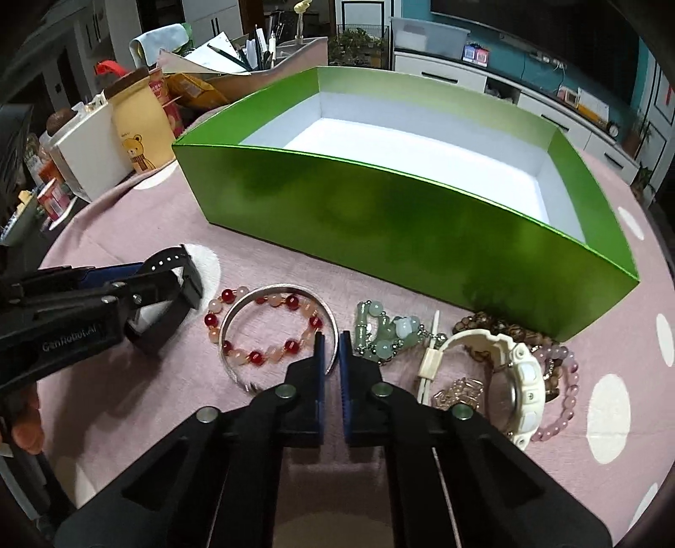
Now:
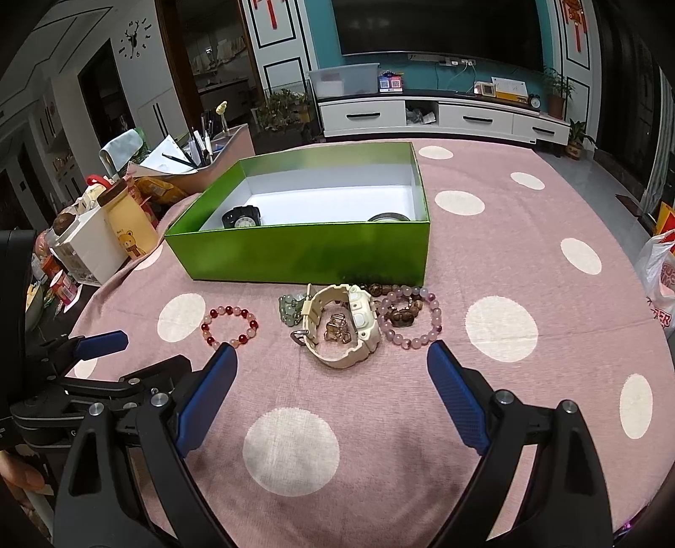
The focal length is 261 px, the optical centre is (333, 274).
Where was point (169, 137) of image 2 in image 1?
[222, 35]
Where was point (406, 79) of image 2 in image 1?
[492, 57]
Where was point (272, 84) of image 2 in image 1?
[347, 21]
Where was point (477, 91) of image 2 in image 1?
[560, 95]
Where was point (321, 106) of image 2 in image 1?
[397, 55]
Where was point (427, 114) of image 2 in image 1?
[505, 98]
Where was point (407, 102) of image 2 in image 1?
[489, 80]
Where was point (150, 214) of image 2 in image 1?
[175, 119]
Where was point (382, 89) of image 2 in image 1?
[466, 58]
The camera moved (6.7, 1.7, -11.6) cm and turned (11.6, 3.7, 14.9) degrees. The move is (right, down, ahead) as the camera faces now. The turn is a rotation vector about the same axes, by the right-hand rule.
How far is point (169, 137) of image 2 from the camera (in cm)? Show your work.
Same point in image 1: (222, 35)
Lens distortion: too large to triangulate
Depth ~ 47.0 cm
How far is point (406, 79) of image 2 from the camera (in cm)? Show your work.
Same point in image 1: (492, 57)
Lens distortion: too large to triangulate
Depth ~ 154.0 cm
